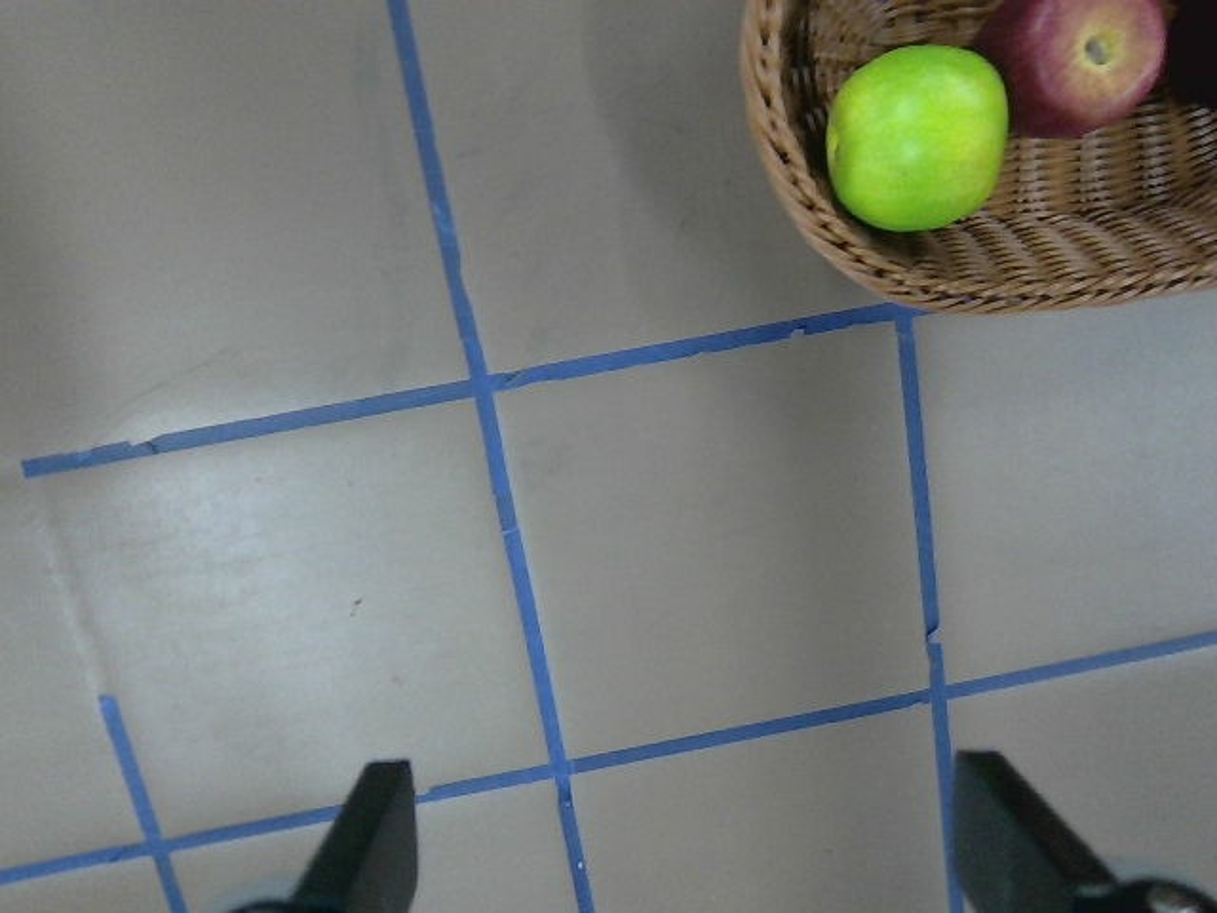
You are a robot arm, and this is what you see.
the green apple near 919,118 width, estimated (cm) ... 8
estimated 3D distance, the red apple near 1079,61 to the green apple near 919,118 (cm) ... 8
